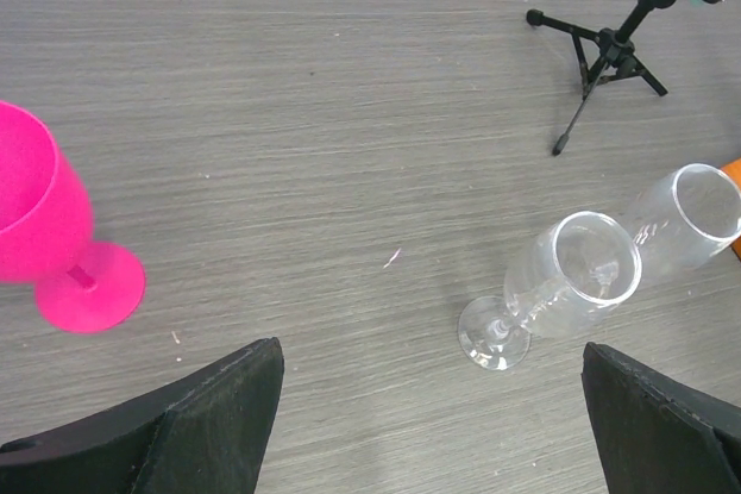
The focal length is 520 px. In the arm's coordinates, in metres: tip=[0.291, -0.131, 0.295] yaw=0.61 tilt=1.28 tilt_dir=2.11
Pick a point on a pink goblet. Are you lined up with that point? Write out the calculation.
Pink goblet: pixel (31, 244)
Where the gripper would land if it went straight down: (350, 447)
Offset right in the image: about -0.178 m
Offset up in the image: about 0.080 m
Image right, in the arm's axes = (cos(yaw), sin(yaw)) = (cos(0.61), sin(0.61)) = (0.820, 0.573)
Image up, in the arm's axes = (-sin(yaw), cos(yaw)) = (-0.573, 0.820)
Move = offset right * image right + offset up * image up = -0.178 * (0.820, 0.573) + 0.080 * (-0.573, 0.820) = (-0.192, -0.036) m
Target = tip + move = (0.291, -0.131) + (-0.192, -0.036) = (0.099, -0.167) m
Length of the move = sqrt((-0.192)^2 + (-0.036)^2) = 0.195 m
Lined up (within 0.02 m)? 0.195 >= 0.02, so no
